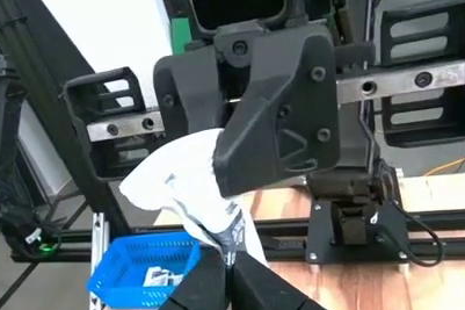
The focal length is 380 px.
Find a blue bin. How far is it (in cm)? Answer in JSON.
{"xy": [168, 251], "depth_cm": 58.9}
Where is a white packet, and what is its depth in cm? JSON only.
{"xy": [171, 182], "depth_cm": 11.2}
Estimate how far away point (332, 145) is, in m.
0.157
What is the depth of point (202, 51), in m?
0.159
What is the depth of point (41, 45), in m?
0.468
